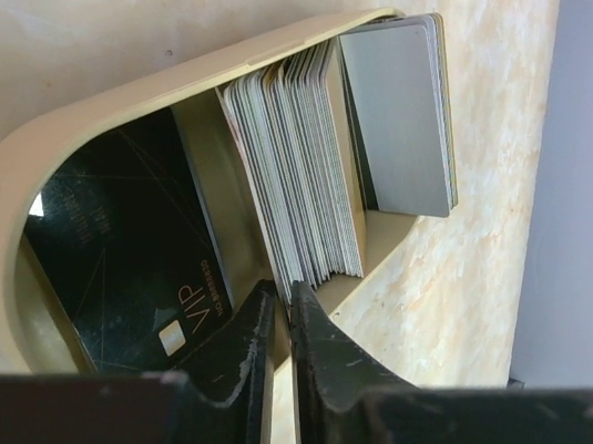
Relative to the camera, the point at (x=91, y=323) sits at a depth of 14 cm.
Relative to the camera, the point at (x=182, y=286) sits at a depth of 16 cm.
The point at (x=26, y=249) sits 12 cm from the camera.
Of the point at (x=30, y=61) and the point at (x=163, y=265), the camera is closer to the point at (x=30, y=61).
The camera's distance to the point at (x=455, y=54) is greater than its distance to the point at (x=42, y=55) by 20 cm.
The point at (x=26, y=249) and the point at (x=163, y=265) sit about 4 cm from each other.
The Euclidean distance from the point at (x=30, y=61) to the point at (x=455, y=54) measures 28 cm.
